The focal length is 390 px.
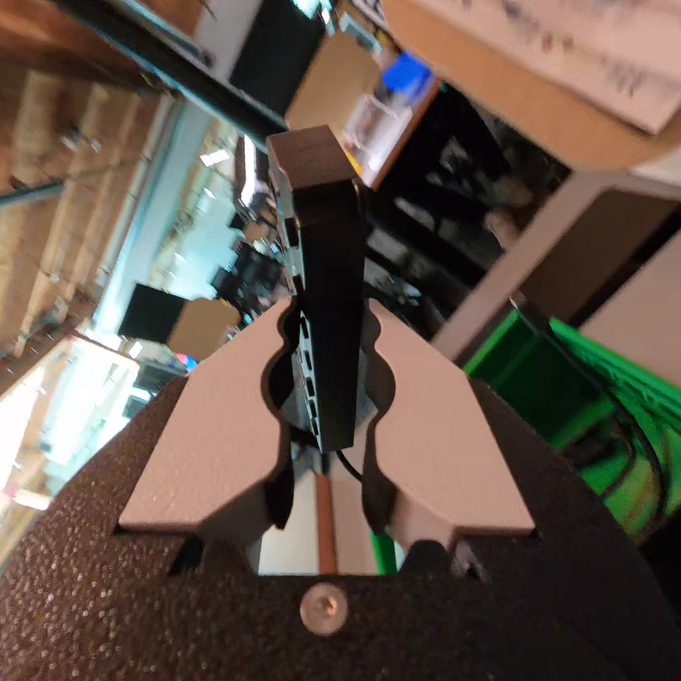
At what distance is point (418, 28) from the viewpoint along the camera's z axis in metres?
0.278

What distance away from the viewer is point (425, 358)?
104 millimetres

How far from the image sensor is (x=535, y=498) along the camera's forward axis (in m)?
0.069

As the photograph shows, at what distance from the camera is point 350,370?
154 millimetres

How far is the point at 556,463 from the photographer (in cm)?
7.5

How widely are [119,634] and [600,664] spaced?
0.058 metres

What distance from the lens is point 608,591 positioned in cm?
5.7

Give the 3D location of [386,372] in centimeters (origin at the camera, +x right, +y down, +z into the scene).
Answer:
(1.1, 0.9, 10.0)

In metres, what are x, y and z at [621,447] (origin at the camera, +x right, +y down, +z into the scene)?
(0.198, 0.076, 0.281)

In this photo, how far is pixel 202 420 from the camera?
0.082 meters

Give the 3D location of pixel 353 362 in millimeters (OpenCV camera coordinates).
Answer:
(5, 9, 151)

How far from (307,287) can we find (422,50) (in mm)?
256

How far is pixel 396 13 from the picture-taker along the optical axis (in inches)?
11.04

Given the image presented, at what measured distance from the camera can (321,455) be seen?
0.740 metres

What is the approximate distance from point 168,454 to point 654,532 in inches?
8.32

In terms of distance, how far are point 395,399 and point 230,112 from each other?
0.644 metres
